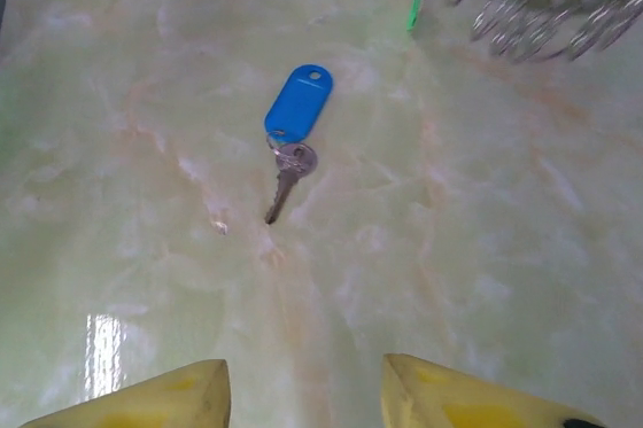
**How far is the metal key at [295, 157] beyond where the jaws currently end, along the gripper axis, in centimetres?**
The metal key at [295, 157] is 12.8 centimetres ahead.

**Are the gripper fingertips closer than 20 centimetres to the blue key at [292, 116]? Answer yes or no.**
Yes.

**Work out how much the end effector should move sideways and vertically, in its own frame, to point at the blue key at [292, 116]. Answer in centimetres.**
Go 0.4 centimetres left and 2.1 centimetres up.

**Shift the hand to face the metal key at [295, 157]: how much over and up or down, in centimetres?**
0.3 centimetres left and 0.5 centimetres up, roughly.

